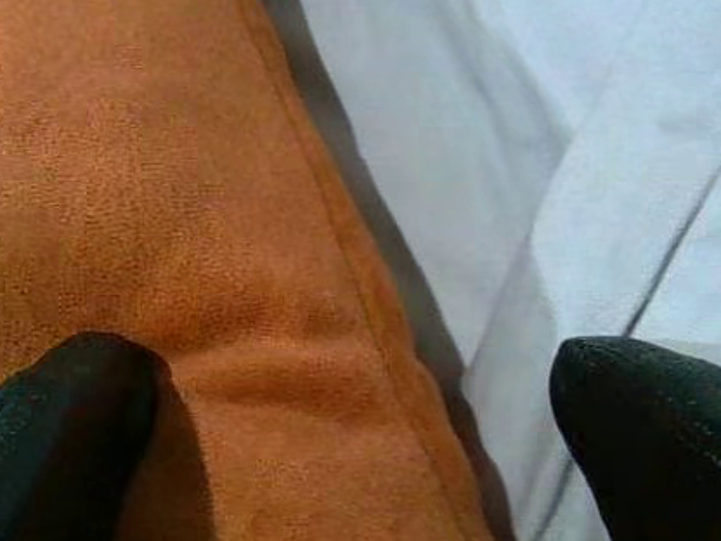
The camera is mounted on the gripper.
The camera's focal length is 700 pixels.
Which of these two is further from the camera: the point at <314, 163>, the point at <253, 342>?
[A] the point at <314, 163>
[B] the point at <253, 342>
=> A
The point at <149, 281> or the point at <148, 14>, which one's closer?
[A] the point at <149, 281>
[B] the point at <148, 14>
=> A
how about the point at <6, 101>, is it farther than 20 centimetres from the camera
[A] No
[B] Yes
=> A
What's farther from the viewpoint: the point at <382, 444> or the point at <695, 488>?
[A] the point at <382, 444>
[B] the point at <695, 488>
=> A
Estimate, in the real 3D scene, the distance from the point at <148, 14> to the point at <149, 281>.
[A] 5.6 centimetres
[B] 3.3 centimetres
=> A
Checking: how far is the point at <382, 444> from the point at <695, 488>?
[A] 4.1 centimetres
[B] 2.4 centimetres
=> A
